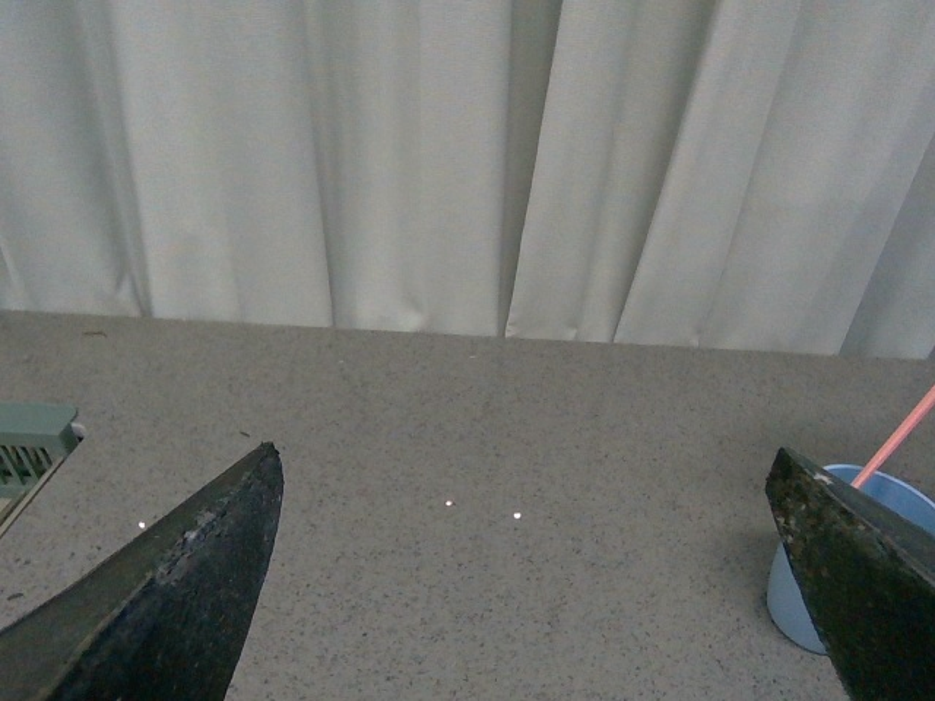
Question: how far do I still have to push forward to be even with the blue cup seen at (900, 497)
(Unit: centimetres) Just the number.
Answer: 18.3

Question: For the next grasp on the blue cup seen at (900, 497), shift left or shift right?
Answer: right

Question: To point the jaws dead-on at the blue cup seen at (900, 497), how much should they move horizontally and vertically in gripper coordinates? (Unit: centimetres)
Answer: right by 25.4 / down by 18.1

